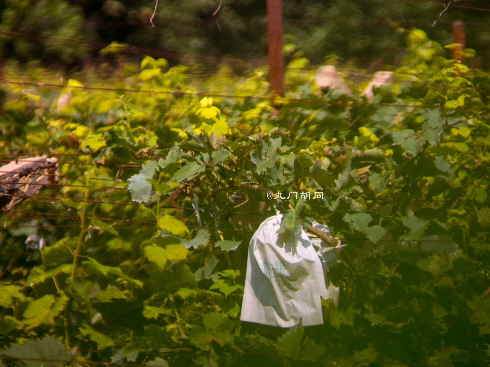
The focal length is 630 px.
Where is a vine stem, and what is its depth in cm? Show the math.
Position in the image: (80, 236)
Edges: (72, 279), (88, 191)
Size in pixels = sqrt((88 - 72)**2 + (279 - 191)**2) = 89 px
Actual size ~ 24.3 cm
Distance from the camera = focal length * actual size / size in pixels = 630 * 24.3 / 89 = 172.0 cm
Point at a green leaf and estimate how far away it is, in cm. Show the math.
Position in the image: (107, 270)
Edges: (82, 263), (142, 284)
Size in pixels = sqrt((142 - 82)**2 + (284 - 263)**2) = 64 px
Actual size ~ 16.8 cm
Distance from the camera = focal length * actual size / size in pixels = 630 * 16.8 / 64 = 165.4 cm
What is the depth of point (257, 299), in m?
1.713
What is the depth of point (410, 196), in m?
1.753
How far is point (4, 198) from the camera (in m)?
2.053
